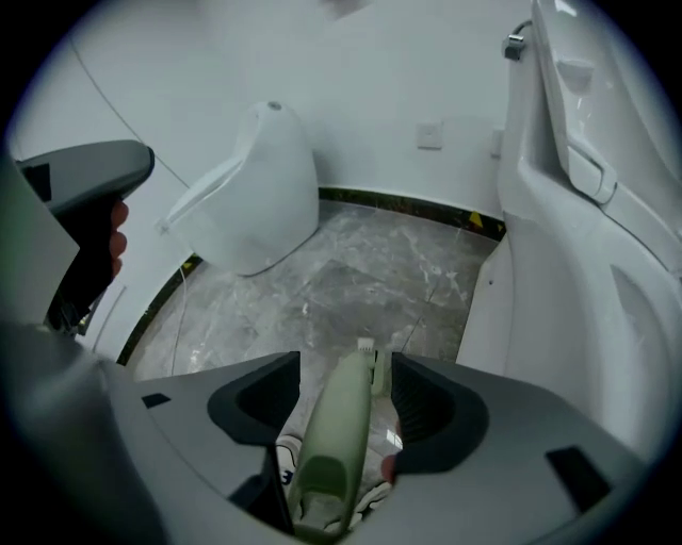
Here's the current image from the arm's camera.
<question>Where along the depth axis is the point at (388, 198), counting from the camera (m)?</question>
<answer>0.686 m</answer>
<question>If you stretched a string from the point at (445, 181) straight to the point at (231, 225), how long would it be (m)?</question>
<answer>0.777 m</answer>
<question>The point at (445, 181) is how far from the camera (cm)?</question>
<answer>47.6 cm</answer>
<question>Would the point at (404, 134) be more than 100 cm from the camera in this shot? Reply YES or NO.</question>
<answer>NO</answer>
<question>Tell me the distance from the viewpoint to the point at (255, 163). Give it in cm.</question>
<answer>41.2 cm</answer>
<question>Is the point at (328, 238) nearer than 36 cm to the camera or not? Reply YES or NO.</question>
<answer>NO</answer>
